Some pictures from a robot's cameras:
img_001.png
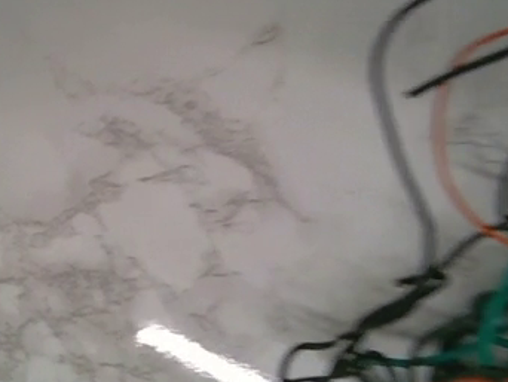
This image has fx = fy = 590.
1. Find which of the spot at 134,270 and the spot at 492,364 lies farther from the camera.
The spot at 134,270 is further.
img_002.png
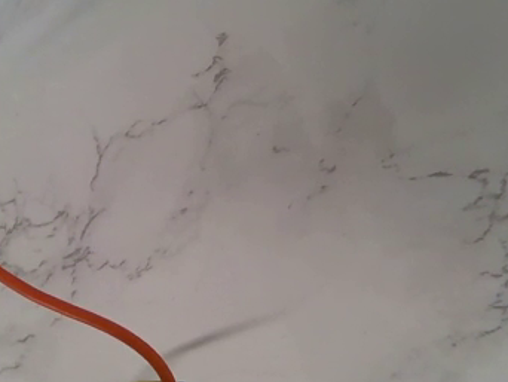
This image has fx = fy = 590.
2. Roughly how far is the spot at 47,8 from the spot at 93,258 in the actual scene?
About 0.087 m apart.
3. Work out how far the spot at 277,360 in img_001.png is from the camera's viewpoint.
The depth is 0.244 m.
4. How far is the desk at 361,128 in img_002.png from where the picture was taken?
About 0.152 m.
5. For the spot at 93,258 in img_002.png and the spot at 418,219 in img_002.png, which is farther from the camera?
The spot at 93,258 in img_002.png is more distant.
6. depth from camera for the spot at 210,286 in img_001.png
It's 0.254 m away.
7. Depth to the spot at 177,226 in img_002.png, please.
Its depth is about 0.176 m.
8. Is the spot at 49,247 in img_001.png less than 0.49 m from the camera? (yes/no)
yes
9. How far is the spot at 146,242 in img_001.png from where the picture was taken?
I'd say 0.265 m.
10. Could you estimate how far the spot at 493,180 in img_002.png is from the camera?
Close to 0.141 m.
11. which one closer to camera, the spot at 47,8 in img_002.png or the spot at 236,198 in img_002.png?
The spot at 236,198 in img_002.png is the nearer one.
